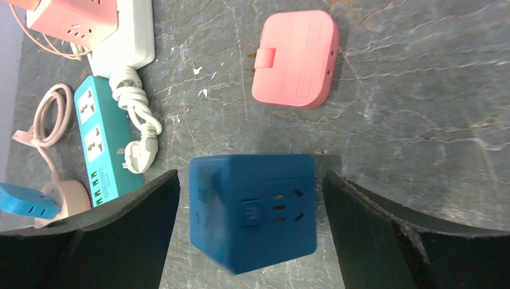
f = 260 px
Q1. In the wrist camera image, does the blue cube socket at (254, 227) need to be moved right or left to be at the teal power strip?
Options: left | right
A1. left

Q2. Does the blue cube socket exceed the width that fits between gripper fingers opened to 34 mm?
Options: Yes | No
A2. Yes

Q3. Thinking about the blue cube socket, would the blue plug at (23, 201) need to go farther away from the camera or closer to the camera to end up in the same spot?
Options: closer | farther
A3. closer

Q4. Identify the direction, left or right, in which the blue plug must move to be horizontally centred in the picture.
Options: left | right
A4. right

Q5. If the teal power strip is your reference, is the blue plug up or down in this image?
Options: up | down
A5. down

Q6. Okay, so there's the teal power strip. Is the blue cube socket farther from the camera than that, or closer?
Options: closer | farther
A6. closer

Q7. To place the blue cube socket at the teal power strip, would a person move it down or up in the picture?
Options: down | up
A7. up

